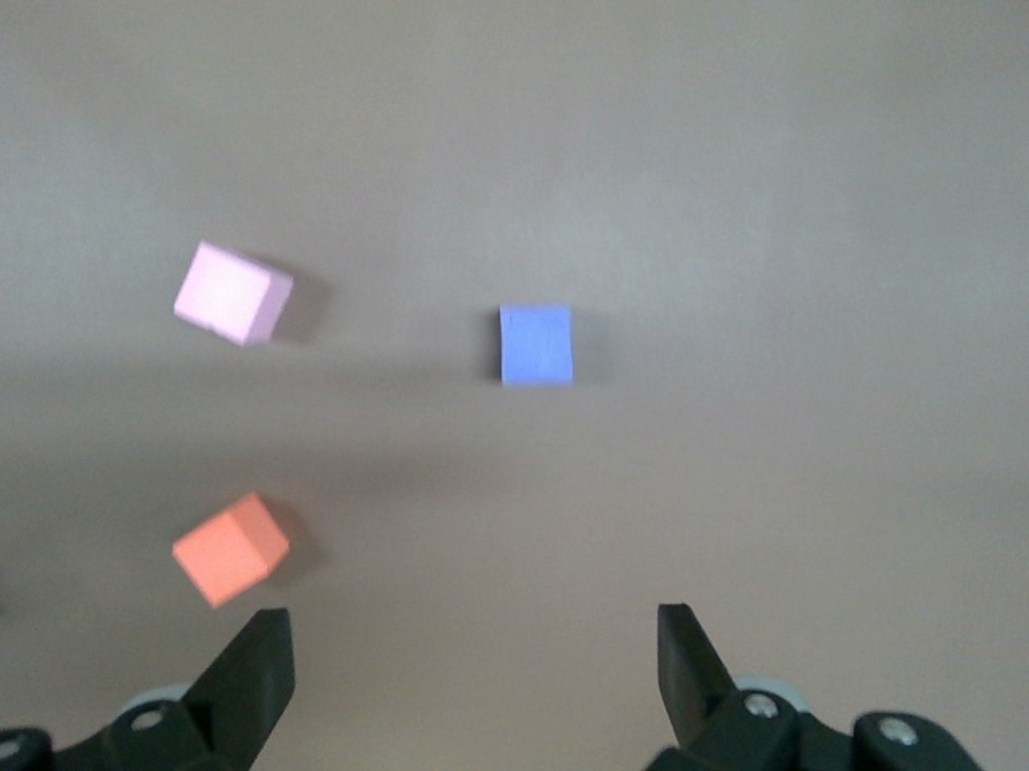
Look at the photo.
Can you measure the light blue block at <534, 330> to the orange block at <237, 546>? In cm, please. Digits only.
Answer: 31.5
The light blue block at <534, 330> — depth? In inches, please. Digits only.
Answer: 20.5
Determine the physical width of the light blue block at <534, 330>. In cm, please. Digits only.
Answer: 5.8
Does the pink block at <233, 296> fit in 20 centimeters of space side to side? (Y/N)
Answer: Y
